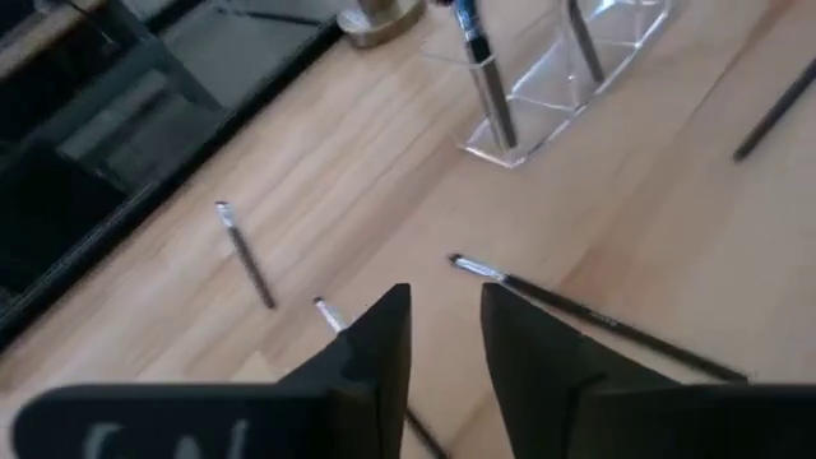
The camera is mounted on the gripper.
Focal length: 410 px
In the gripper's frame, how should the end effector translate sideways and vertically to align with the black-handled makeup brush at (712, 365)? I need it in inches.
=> right by 4.3in, then down by 2.0in
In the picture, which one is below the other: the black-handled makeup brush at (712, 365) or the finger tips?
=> the black-handled makeup brush at (712, 365)
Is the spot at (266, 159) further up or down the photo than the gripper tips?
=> up
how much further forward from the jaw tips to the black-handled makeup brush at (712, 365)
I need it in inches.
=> 1.6in
